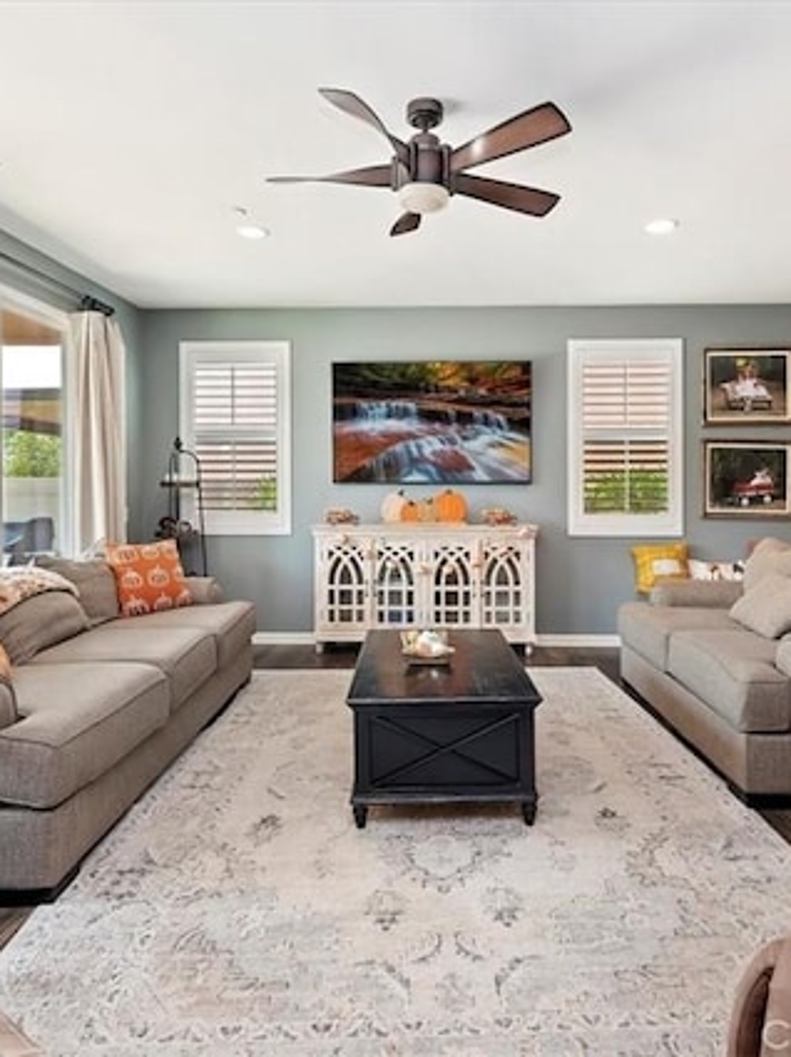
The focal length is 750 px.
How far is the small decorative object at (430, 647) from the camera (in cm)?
320.3
